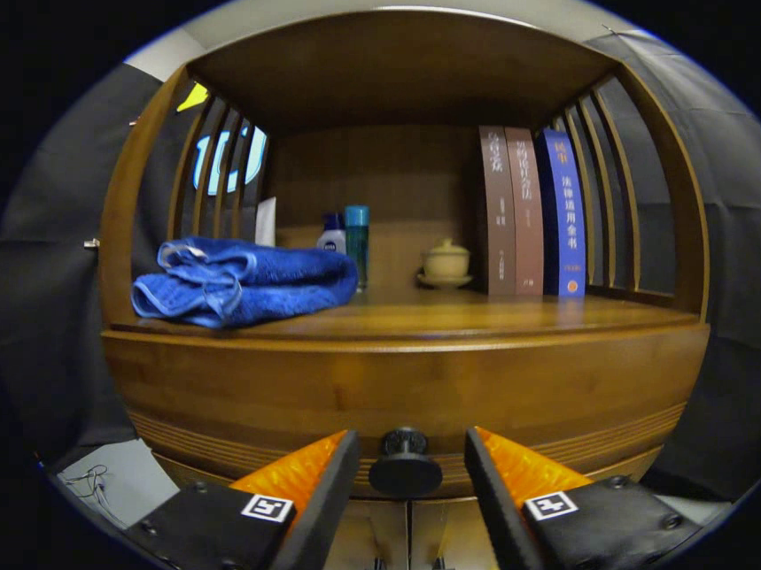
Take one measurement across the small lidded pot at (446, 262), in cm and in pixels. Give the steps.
Real span ≈ 6.7 cm
Opposite edges: (423, 263), (469, 263)
Span in the image = 469 − 423 = 46 px
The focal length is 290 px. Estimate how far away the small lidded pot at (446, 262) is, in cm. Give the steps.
Depth = focal length × real span ÷ span in the image = 290 × 6.7 ÷ 46 = 42.2 cm
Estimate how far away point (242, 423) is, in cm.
15.7
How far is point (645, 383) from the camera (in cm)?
16.2
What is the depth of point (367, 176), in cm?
46.0
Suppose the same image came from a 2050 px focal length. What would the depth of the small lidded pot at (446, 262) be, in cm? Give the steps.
Depth = focal length × real span ÷ span in the image = 2050 × 6.7 ÷ 46 = 298.6 cm
